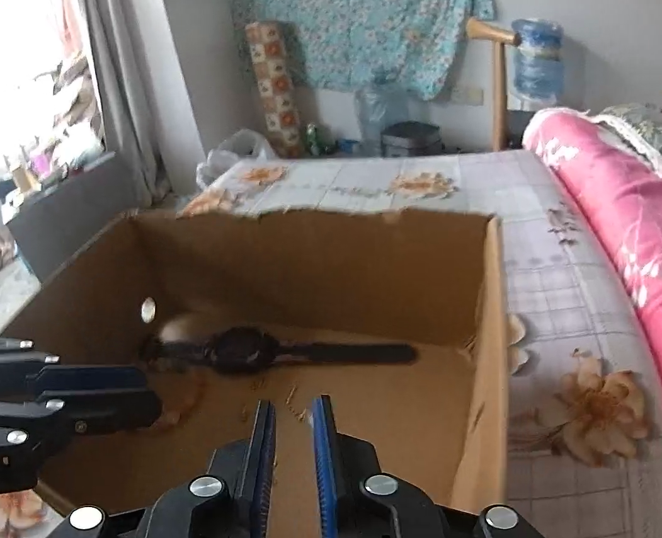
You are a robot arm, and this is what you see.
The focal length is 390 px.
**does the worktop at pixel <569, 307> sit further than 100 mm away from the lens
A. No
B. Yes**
B.

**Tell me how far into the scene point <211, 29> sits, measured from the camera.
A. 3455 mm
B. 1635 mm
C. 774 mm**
B.

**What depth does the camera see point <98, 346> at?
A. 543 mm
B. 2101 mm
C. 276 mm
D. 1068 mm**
C.

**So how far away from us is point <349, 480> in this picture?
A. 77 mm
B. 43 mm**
A.

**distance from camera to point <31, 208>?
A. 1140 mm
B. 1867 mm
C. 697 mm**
A.

